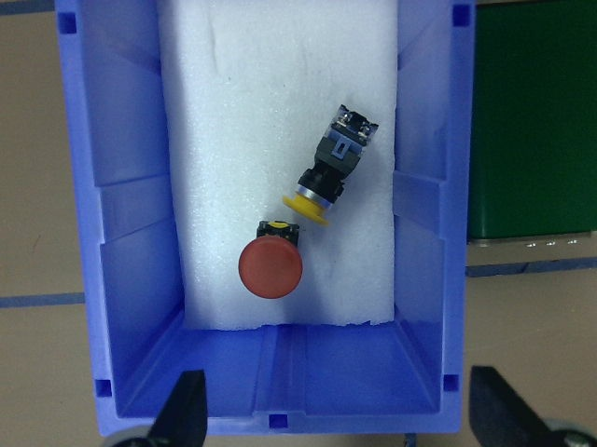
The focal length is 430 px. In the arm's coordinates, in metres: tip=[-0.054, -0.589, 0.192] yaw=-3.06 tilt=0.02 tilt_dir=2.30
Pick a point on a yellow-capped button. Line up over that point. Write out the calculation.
Yellow-capped button: pixel (308, 206)
Spot straight below the gripper: (315, 270)
Offset right in the image ≈ -0.006 m
Offset up in the image ≈ 0.053 m
Image right, in the arm's axes = (cos(yaw), sin(yaw)) = (cos(-3.06), sin(-3.06)) = (-0.997, -0.082)
Image up, in the arm's axes = (-sin(yaw), cos(yaw)) = (0.082, -0.997)
Move = offset right * image right + offset up * image up = -0.006 * (-0.997, -0.082) + 0.053 * (0.082, -0.997) = (0.010, -0.052) m
Target = tip + move = (-0.054, -0.589) + (0.010, -0.052) = (-0.044, -0.641) m
Length of the move = sqrt(0.010^2 + (-0.052)^2) = 0.053 m
Lined up to begin with (within 0.02 m)? 0.053 >= 0.02, so no
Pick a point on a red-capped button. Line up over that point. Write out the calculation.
Red-capped button: pixel (271, 269)
Spot straight below the gripper: (315, 270)
Offset right in the image ≈ -0.029 m
Offset up in the image ≈ 0.019 m
Image right, in the arm's axes = (cos(yaw), sin(yaw)) = (cos(-3.06), sin(-3.06)) = (-0.997, -0.082)
Image up, in the arm's axes = (-sin(yaw), cos(yaw)) = (0.082, -0.997)
Move = offset right * image right + offset up * image up = -0.029 * (-0.997, -0.082) + 0.019 * (0.082, -0.997) = (0.030, -0.017) m
Target = tip + move = (-0.054, -0.589) + (0.030, -0.017) = (-0.024, -0.606) m
Length of the move = sqrt(0.030^2 + (-0.017)^2) = 0.034 m
Lined up to begin with (within 0.02 m)? 0.034 >= 0.02, so no
